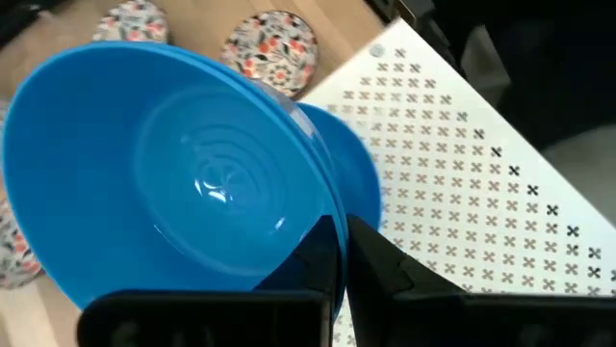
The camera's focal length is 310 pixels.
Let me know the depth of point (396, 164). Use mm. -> 231 millimetres
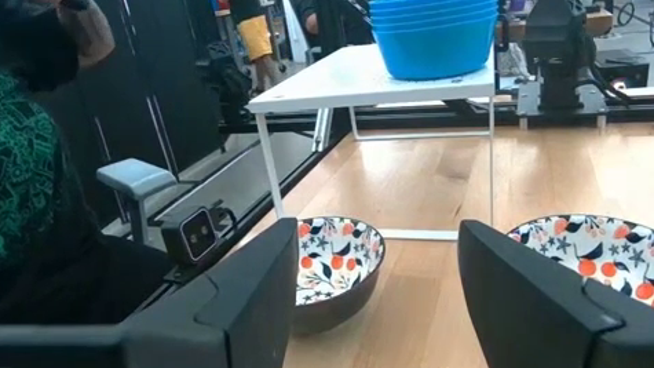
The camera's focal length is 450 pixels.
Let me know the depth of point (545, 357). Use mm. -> 71 millimetres
